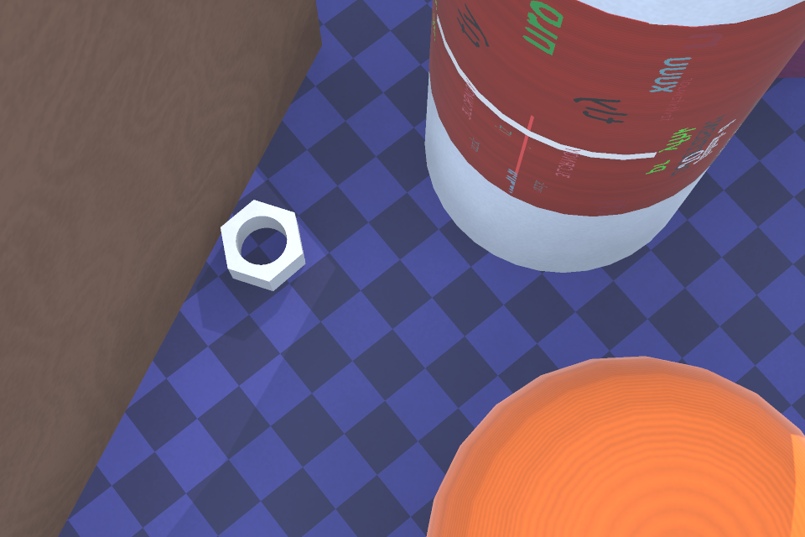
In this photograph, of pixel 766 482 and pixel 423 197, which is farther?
pixel 423 197

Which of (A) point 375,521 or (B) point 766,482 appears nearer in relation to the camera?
(B) point 766,482

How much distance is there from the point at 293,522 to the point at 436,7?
11.0 centimetres

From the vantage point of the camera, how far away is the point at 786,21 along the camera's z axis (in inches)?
5.75

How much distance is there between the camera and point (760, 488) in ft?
0.57

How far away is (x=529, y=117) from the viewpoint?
17.9 centimetres

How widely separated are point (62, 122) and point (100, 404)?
0.08 m

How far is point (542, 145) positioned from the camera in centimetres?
18.7

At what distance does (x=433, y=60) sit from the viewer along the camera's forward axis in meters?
0.21

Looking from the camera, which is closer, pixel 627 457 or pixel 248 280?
pixel 627 457

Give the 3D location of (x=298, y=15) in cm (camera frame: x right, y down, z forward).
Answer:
(-2.1, -5.2, 23.9)

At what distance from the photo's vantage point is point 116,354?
0.726ft

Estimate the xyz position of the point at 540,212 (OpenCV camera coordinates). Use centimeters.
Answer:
(2.6, -1.0, 21.6)

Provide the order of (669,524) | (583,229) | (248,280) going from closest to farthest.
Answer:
(669,524) < (583,229) < (248,280)

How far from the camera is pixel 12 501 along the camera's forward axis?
0.664ft

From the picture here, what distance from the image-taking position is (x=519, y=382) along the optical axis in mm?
245

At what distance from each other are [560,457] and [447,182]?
0.08m

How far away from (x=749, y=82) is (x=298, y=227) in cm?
11.3

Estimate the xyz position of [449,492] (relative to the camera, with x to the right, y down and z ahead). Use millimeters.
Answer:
(8, 37, 193)

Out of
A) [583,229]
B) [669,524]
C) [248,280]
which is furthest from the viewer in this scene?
[248,280]

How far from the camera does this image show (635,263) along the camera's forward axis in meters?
0.25

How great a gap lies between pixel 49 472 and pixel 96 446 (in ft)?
0.07

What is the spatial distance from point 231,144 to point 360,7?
0.06m
